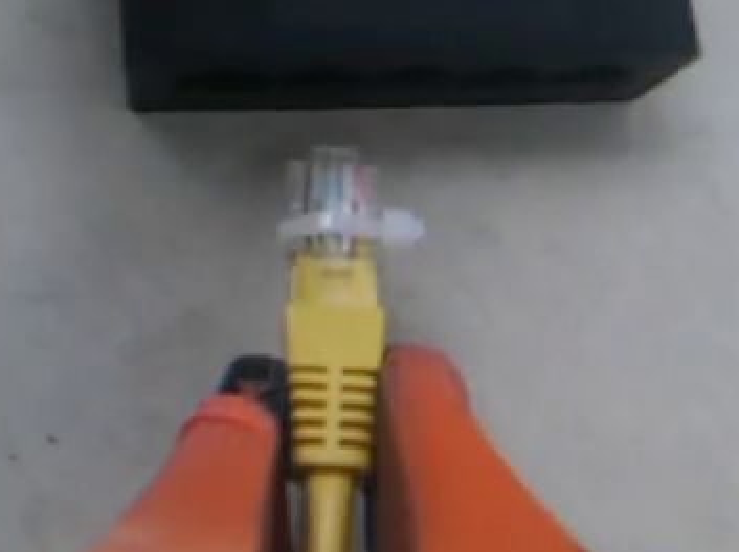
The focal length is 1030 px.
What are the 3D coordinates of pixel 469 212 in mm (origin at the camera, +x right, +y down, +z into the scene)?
(16, -10, 160)

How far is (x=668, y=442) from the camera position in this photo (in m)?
0.161

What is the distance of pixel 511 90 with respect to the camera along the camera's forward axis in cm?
15.7

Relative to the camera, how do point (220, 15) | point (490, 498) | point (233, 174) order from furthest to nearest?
point (233, 174)
point (220, 15)
point (490, 498)

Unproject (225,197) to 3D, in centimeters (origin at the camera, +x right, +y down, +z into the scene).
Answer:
(-2.2, -1.2, 15.3)

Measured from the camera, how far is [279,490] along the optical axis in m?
0.102

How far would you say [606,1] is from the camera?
146 mm

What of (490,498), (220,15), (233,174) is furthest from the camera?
(233,174)

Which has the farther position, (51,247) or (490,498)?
(51,247)

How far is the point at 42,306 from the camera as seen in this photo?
0.146 m

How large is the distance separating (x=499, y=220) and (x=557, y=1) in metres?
0.035

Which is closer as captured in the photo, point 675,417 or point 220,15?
point 220,15

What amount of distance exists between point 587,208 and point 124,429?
0.078 meters

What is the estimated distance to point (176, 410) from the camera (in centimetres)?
14.7

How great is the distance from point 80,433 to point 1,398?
0.012m

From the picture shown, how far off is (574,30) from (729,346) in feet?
0.186

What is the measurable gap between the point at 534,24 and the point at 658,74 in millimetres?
25

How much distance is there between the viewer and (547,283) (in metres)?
0.161

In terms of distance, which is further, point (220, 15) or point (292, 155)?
point (292, 155)

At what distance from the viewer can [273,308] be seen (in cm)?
15.2

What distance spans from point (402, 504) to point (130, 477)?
2.40 inches

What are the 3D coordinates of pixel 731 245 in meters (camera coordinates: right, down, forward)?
(0.058, -0.005, 0.168)

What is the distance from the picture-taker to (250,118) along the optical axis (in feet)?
0.511
